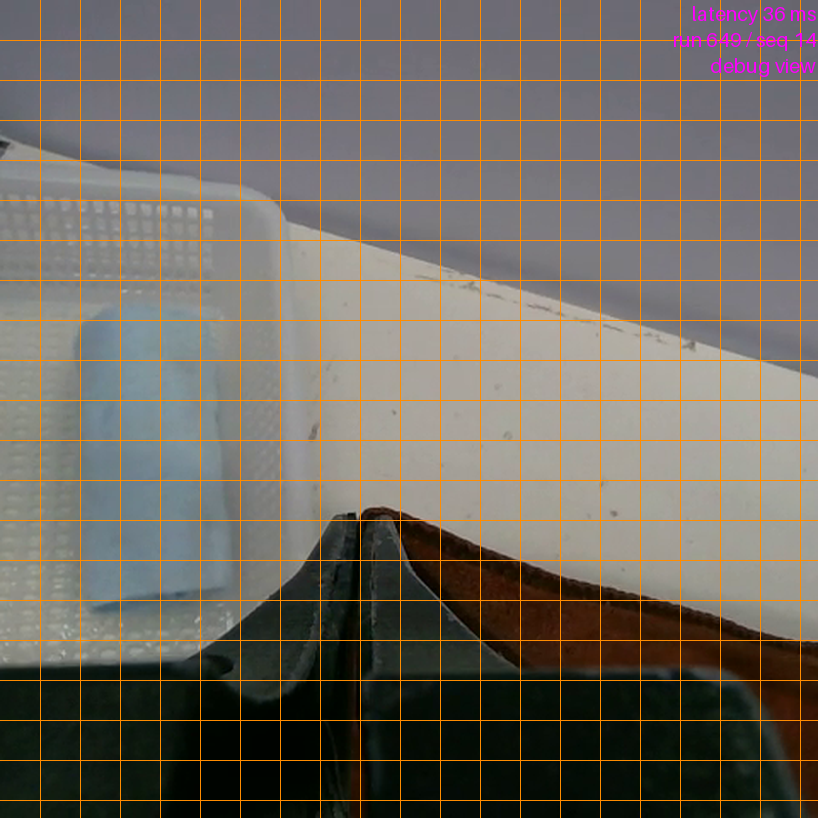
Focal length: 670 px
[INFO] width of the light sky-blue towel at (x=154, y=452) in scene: 84 millimeters
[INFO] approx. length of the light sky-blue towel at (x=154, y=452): 183 millimeters
